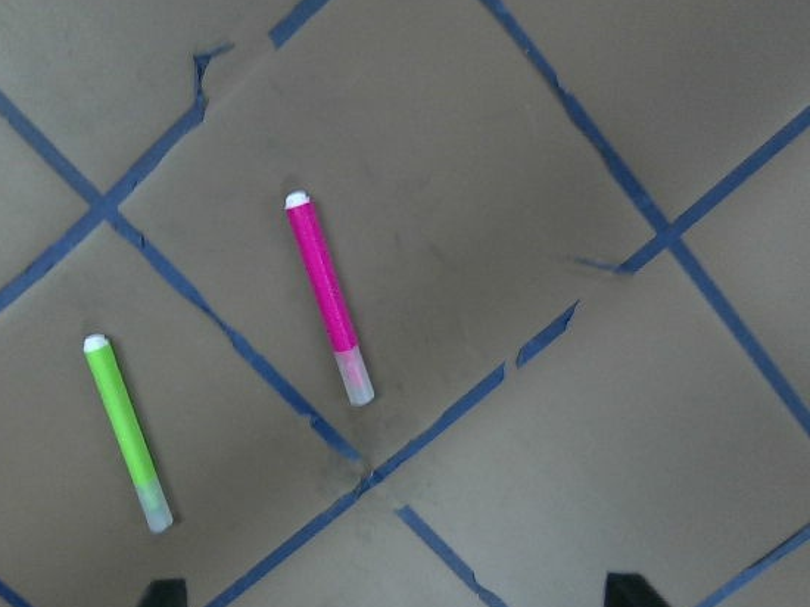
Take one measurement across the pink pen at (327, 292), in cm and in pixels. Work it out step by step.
Real size ≈ 13.5 cm
Endpoints: (294, 192), (365, 404)
Size in pixels = √((365 − 294)² + (404 − 192)²) = 224 px
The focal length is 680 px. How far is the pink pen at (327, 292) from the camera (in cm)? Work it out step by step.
Distance = focal length × real size ÷ size in pixels = 680 × 13.5 ÷ 224 = 41.0 cm
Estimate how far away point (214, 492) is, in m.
0.44
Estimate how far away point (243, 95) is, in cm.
38.1
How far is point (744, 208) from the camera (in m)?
0.41
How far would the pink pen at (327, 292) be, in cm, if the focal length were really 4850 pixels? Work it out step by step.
Distance = focal length × real size ÷ size in pixels = 4850 × 13.5 ÷ 224 = 292.3 cm
